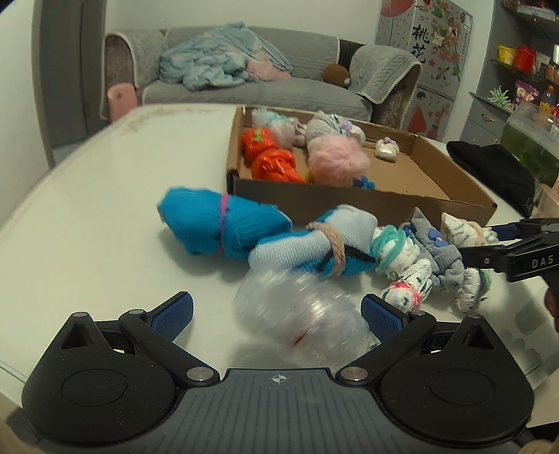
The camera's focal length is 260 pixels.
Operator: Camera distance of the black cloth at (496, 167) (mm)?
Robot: 413 mm
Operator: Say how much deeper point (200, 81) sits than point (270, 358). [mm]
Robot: 884 mm
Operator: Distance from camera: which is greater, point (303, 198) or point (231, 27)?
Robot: point (231, 27)
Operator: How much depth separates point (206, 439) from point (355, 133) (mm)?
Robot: 328 mm
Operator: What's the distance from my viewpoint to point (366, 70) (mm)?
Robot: 1173 mm
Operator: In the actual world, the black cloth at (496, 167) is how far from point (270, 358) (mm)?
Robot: 598 mm
